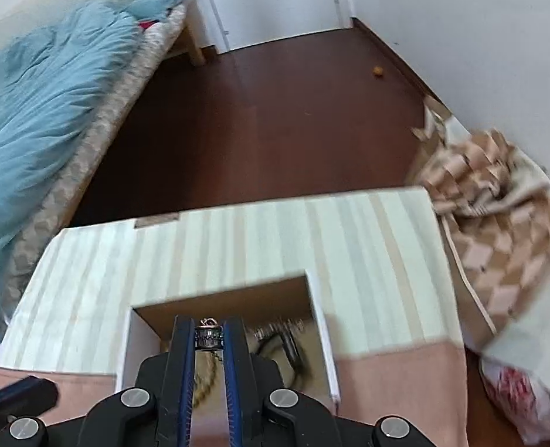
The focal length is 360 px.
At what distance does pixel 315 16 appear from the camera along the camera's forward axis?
2139 millimetres

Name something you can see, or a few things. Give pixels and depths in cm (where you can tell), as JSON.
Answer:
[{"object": "pink cloth", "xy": [399, 393], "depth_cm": 29.4}, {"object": "open white box", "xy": [322, 323], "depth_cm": 28.2}, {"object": "ring", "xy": [209, 336]}, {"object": "dark strap", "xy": [290, 352], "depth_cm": 30.8}]

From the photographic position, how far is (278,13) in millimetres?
2114

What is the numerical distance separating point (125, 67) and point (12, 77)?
93.0cm

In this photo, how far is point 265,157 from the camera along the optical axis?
1346 mm

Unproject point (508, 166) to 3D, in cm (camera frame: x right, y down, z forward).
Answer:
(58.2, -13.9, 74.6)

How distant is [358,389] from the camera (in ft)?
0.998

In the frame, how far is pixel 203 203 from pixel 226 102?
0.727 meters

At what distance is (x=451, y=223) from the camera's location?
716 millimetres

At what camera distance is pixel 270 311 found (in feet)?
1.157

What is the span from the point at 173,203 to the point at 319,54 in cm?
130.3

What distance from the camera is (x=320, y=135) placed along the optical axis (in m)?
1.381

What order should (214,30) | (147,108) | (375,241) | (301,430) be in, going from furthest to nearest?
1. (214,30)
2. (147,108)
3. (375,241)
4. (301,430)

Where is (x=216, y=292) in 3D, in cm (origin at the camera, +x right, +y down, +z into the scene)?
(-5.3, 6.3, 32.4)

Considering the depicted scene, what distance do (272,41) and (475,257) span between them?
208.3 centimetres

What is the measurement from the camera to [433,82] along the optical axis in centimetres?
127.6

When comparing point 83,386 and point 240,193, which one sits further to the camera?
point 240,193

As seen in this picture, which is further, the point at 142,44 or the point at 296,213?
the point at 142,44
